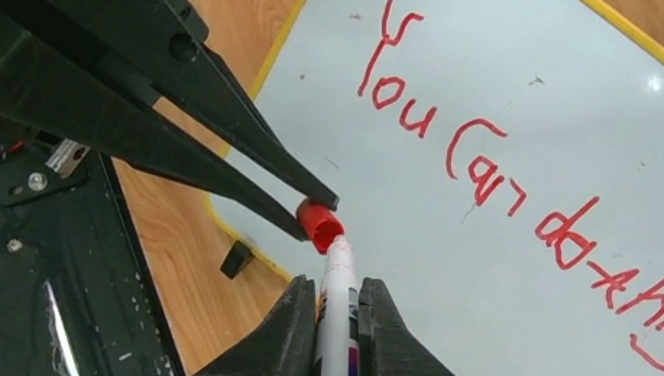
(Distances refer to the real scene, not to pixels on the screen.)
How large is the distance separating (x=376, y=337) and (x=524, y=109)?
26.1 centimetres

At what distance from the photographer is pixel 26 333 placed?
0.457 metres

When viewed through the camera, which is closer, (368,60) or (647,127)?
(647,127)

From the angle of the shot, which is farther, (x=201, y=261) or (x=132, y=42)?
(x=201, y=261)

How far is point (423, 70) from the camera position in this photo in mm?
352

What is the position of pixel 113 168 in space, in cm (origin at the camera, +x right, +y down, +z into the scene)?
(-17.5, -1.5, 51.2)

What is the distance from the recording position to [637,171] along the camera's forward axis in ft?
1.053

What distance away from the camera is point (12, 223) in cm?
48.0

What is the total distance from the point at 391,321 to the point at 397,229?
0.958ft

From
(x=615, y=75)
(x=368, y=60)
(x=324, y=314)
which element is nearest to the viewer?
(x=324, y=314)

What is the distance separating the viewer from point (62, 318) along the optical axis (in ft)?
1.521

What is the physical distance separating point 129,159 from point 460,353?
30.3 centimetres

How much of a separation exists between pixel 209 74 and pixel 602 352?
0.307 meters

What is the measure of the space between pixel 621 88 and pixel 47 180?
41.1 centimetres

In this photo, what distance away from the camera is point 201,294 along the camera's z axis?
48.2 cm

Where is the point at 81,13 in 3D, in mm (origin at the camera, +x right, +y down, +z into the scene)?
(-61, -43, 158)

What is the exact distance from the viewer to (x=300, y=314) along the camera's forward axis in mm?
117

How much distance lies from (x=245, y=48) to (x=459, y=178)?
26.5 centimetres

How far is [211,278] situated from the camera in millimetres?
486

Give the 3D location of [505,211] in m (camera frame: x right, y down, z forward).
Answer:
(0.103, 0.014, 0.363)

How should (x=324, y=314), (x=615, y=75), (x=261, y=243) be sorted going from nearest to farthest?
(x=324, y=314) → (x=615, y=75) → (x=261, y=243)

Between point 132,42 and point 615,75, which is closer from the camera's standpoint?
point 132,42

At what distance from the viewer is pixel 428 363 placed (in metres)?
0.091
